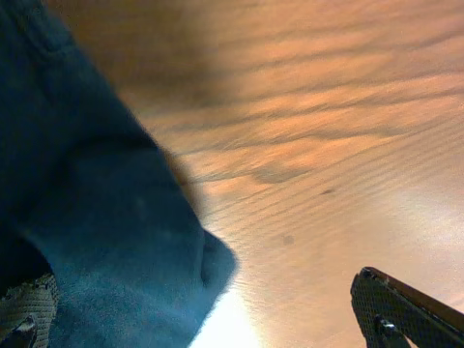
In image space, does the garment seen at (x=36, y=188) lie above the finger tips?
yes

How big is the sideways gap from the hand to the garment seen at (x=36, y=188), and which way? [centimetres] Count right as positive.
-6.5

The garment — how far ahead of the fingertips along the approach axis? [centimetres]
3.6

